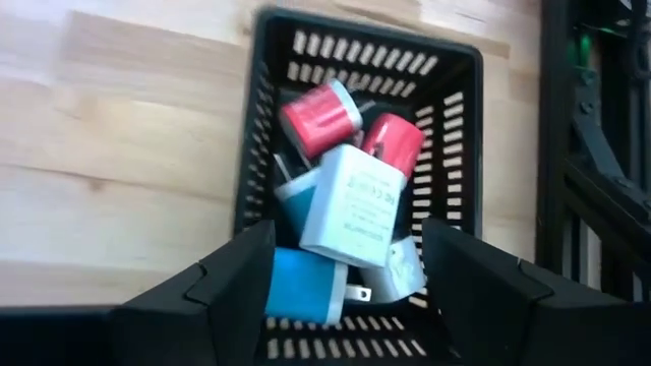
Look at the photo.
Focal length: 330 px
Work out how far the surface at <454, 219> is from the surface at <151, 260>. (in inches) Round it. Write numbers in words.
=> Six inches
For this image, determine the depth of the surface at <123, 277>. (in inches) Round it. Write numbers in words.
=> Seven inches
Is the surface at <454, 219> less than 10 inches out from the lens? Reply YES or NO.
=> YES
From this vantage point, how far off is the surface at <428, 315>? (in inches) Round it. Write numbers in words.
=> Seven inches
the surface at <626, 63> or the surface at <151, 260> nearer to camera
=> The surface at <151, 260>
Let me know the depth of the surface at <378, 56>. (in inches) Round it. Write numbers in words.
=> Seven inches
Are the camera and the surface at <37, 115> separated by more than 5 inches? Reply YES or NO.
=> YES
